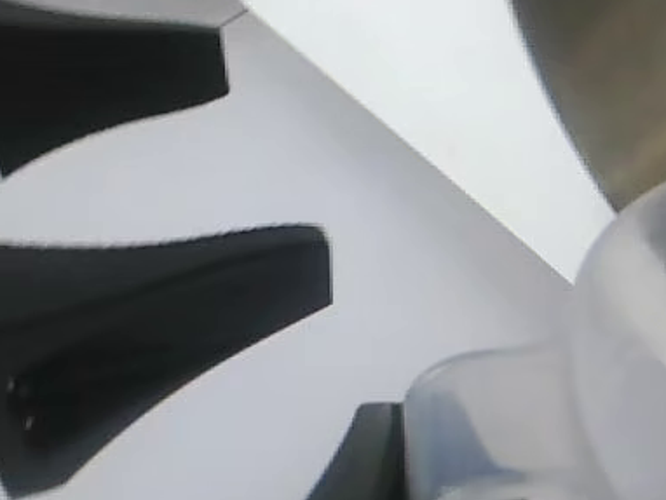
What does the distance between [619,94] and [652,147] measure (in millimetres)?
15

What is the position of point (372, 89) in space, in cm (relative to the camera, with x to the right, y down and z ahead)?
(2.5, -10.1, 56.9)

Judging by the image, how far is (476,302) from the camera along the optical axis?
60.2 cm

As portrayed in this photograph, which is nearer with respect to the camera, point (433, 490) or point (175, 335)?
point (433, 490)

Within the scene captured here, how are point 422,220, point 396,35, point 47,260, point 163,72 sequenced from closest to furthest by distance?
point 47,260
point 163,72
point 396,35
point 422,220

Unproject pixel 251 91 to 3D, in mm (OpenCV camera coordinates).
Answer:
(-65, -129, 746)

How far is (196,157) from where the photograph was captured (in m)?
0.713

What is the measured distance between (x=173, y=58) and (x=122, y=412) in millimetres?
117

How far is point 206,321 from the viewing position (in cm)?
17.6

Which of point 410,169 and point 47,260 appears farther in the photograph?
point 410,169

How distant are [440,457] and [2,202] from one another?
66.6cm

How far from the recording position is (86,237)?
0.681 metres

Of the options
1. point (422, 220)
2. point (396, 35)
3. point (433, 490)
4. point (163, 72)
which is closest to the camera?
point (433, 490)

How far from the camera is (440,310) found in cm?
60.3

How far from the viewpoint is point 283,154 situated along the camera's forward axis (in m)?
0.703

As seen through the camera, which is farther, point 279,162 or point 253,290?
point 279,162

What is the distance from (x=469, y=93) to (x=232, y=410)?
10.04 inches

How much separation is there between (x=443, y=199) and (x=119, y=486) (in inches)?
11.33

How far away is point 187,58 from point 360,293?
37.5cm

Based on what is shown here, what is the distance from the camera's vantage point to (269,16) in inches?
25.79

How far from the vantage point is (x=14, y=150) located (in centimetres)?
26.5

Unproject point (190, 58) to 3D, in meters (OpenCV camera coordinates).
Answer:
(-0.040, -0.054, 0.259)

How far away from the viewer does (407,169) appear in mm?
656
